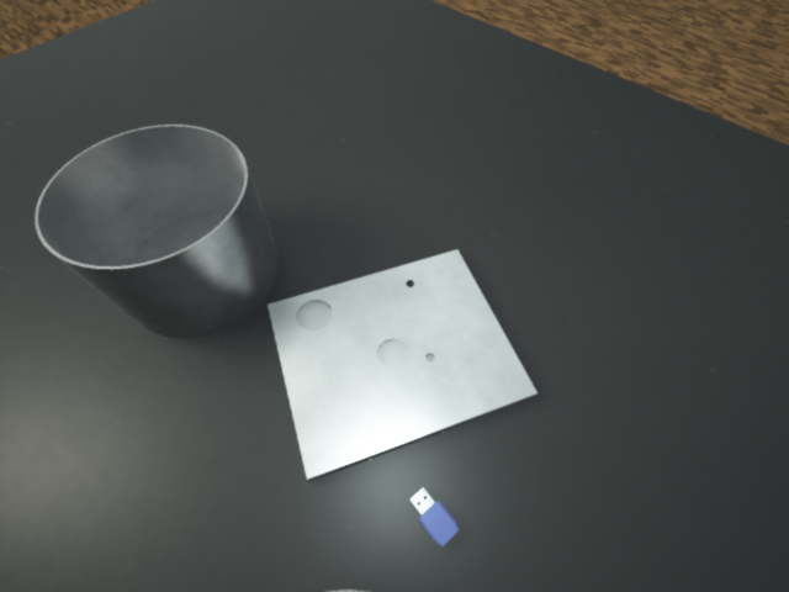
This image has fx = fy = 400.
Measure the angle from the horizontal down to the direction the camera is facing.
About 58 deg
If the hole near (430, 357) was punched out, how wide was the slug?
About 0.007 m
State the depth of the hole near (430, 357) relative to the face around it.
About 0.004 m
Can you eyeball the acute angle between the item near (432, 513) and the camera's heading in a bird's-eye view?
About 40 deg
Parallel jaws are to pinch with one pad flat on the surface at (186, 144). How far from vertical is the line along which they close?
About 90 deg
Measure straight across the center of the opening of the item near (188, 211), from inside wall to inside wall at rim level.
About 0.135 m
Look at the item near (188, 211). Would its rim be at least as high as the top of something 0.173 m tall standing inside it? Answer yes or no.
No
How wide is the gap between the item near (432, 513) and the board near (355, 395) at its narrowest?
About 0.029 m
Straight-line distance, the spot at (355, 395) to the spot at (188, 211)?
About 0.246 m
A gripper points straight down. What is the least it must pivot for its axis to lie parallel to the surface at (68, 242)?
About 0 deg
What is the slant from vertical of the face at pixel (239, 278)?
About 1 deg
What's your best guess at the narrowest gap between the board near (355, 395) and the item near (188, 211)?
About 0.011 m
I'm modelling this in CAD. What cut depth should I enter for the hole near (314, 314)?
About 0.005 m
